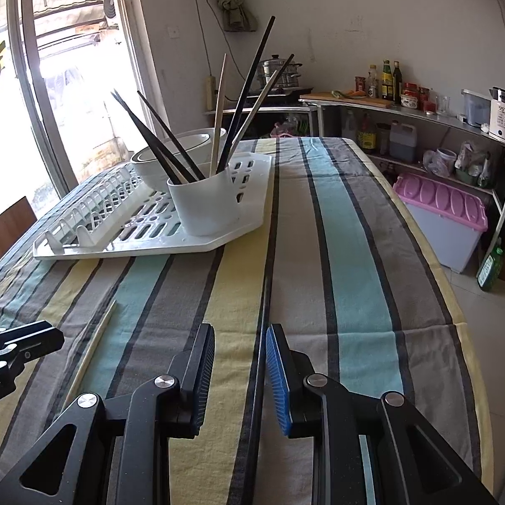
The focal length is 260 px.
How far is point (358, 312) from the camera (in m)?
0.18
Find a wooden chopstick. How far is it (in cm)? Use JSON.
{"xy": [218, 129], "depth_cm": 22.4}
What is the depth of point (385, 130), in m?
1.12
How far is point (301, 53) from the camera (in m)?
1.19
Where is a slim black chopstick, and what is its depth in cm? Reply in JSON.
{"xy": [155, 144], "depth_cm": 25.6}
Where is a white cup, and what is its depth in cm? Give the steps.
Position in the image: (206, 205)
Endpoints: (176, 210), (235, 197)
Apparent span = sqrt((235 - 176)**2 + (210 - 197)**2) = 60 px
Real span ~ 6.3 cm
Depth = focal length * real span / apparent span = 260 * 6.3 / 60 = 27.3 cm
